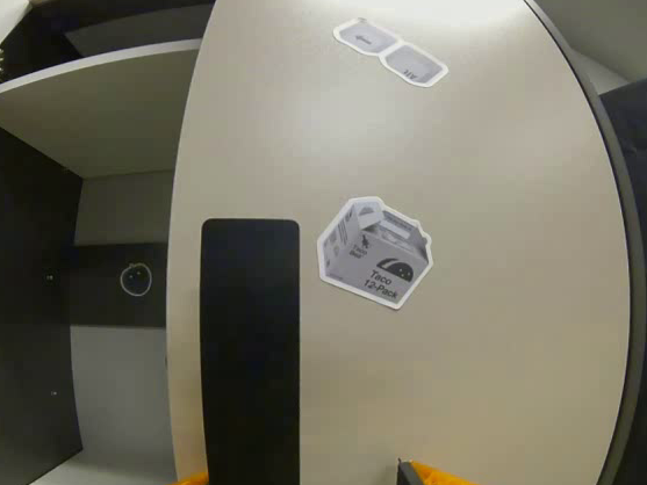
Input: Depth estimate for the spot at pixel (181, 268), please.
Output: 5.3 in
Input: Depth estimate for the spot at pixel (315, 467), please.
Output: 4.8 in
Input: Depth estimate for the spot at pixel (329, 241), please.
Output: 5.7 in
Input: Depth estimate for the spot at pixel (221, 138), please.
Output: 5.9 in
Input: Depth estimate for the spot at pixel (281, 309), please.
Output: 4.1 in
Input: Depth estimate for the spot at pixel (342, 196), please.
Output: 5.9 in
